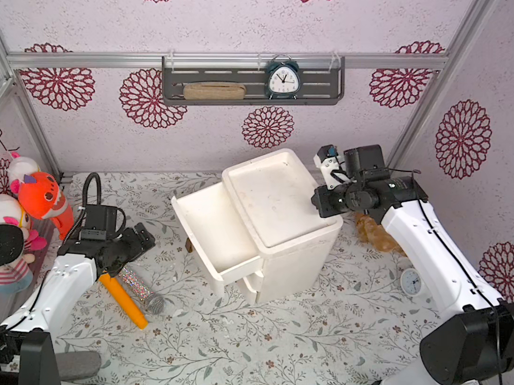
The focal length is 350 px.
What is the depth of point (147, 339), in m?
0.87
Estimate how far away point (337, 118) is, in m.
1.12
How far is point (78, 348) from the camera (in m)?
0.86
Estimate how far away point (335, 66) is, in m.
0.95
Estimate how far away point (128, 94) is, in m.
1.05
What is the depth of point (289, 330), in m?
0.89
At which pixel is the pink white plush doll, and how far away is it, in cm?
(6, 209), 87.4 cm
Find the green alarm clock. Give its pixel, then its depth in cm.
(283, 78), 91.5 cm
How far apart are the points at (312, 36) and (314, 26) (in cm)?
2.6
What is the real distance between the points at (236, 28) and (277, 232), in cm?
53.5
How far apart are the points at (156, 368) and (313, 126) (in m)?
0.86
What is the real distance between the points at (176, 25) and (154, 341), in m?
0.80
